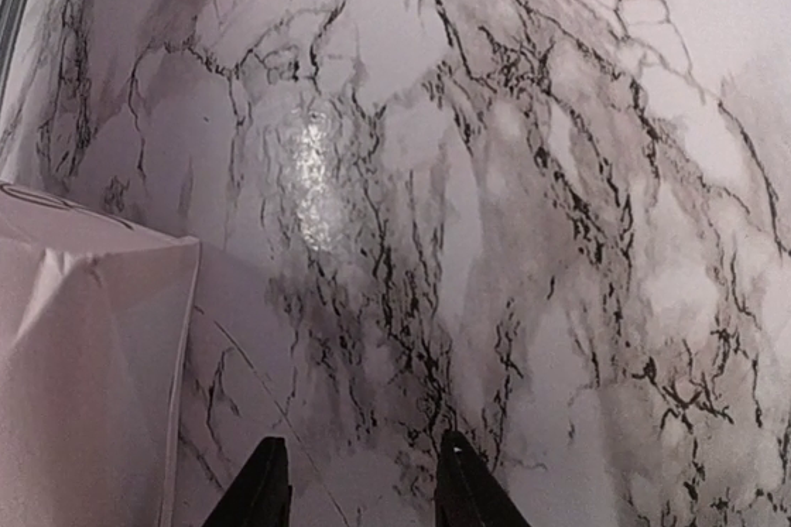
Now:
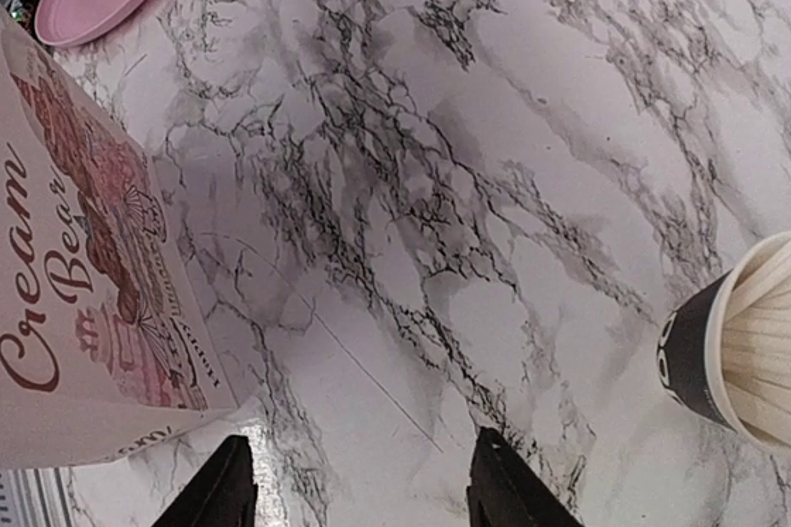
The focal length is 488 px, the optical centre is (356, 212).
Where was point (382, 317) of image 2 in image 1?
out of view
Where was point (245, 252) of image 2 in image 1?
[229, 356]
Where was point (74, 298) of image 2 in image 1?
out of view
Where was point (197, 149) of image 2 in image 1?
[171, 100]
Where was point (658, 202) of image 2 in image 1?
out of view
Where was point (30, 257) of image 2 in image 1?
out of view
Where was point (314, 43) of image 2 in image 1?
out of view
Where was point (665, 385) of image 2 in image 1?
out of view
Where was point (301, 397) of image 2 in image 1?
out of view
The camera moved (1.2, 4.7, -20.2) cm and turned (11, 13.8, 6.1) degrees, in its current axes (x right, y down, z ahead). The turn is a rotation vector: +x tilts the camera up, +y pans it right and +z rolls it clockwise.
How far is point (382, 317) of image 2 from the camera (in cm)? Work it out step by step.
Match in image 1: out of view, so can't triangulate
Depth ≈ 28.1 cm
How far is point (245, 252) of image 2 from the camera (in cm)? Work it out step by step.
Match in image 1: (229, 356)
Lens distortion: small
Without the rotation = (229, 356) rotated by (-11, -13.8, -6.1) degrees = (99, 510)
Disparity in y = 510 − 252 = 258 px
Pixels from centre = 510 − 212 = 298 px
Depth = (focal length × move down − pixels from centre × move ahead) ÷ disparity = (488 × 4.7 − 298 × (-20.2)) ÷ 258 = (2293.6 − (-6019.6)) ÷ 258 = 8313.2 ÷ 258 = 32.2 cm
